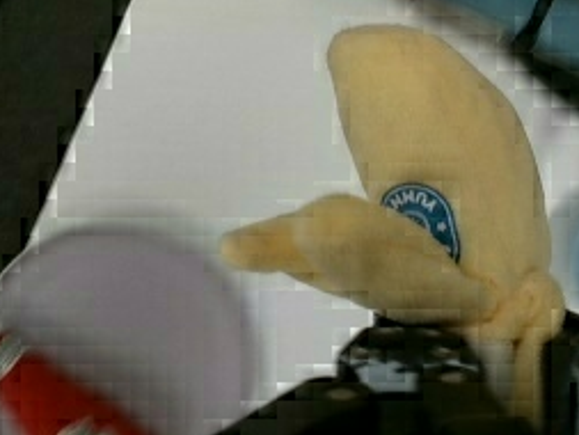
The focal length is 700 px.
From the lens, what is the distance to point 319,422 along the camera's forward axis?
100 mm

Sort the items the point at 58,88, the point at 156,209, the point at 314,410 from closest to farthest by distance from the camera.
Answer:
1. the point at 314,410
2. the point at 156,209
3. the point at 58,88

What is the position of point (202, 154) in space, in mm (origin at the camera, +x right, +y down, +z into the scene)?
(-73, -53, 596)

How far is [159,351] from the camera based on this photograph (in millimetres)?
597

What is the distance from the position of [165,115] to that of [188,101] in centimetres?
2.2

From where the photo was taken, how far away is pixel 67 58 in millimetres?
1375

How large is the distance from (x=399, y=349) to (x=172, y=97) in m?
0.498

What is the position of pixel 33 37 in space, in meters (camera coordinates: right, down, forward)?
(-0.486, -0.342, 1.370)

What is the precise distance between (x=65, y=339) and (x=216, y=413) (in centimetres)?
13.7

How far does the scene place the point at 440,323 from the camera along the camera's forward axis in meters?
0.141

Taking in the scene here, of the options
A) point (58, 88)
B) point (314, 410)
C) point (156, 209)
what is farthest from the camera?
point (58, 88)

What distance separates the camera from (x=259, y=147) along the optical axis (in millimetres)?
597

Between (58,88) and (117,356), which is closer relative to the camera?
(117,356)

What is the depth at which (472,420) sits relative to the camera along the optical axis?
0.299ft

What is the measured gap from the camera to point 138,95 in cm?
59.4

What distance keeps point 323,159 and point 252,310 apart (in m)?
0.141

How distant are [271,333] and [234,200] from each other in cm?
11.6

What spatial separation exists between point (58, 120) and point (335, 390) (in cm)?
136.4

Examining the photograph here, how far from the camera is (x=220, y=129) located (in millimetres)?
596

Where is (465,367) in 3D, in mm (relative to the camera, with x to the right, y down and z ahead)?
(30, 26, 121)

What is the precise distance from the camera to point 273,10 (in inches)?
23.42

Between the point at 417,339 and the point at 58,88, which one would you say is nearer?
the point at 417,339

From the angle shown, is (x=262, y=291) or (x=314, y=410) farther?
(x=262, y=291)
